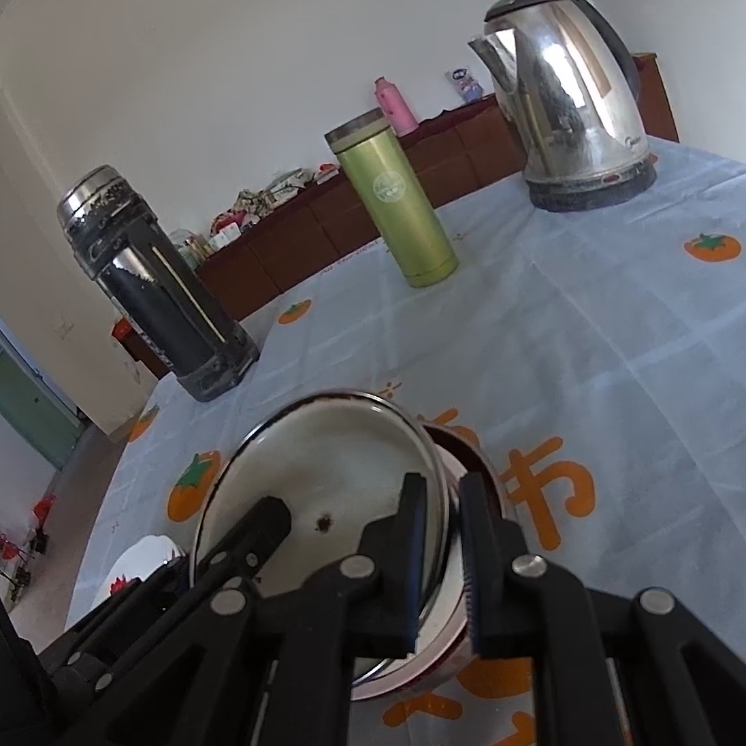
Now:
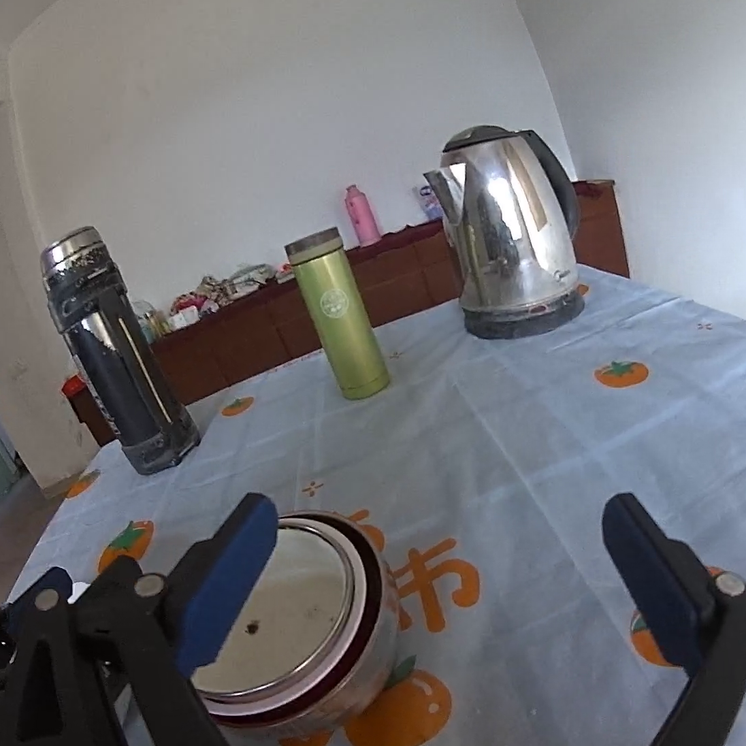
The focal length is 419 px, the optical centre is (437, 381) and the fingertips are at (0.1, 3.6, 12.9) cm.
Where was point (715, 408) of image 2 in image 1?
out of view
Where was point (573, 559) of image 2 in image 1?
[693, 458]
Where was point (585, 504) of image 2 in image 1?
[696, 393]
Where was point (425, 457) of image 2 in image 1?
[513, 344]
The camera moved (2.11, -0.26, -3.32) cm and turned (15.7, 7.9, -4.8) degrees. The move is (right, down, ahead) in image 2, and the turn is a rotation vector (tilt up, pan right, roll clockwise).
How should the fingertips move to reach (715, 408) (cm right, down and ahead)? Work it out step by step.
Match in image 1: out of view, so can't triangulate
Depth by eye ~ 26.4 cm
Right of the camera ~ 21.0 cm
Down from the camera ~ 2.0 cm
Offset = (right, down, depth) - fingertips = (21.0, 2.0, 26.4) - (0.1, 3.6, 12.9) = (20.9, -1.6, 13.5) cm
If I closed now, would that point be between the fingertips? no
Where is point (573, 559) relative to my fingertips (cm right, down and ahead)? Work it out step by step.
Match in image 1: (693, 458)
Lens distortion: too large to triangulate
Depth by eye ~ 20.4 cm
Right of the camera ~ 7.4 cm
Down from the camera ~ 9.7 cm
Offset = (right, down, depth) - fingertips = (7.4, 9.7, 20.4) - (0.1, 3.6, 12.9) = (7.3, 6.1, 7.5) cm
If I closed now, would that point be between the fingertips? no
